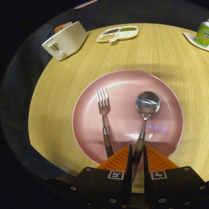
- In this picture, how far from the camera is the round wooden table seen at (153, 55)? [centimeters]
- Approximately 19.9 cm.
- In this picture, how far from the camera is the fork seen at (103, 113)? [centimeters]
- Approximately 19.5 cm.
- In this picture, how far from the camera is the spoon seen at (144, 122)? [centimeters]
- Approximately 15.4 cm.
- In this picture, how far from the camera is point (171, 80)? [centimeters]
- Approximately 16.3 cm.
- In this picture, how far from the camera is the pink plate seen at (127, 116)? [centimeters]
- Approximately 17.8 cm.
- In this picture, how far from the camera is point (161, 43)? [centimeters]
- Approximately 20.1 cm.
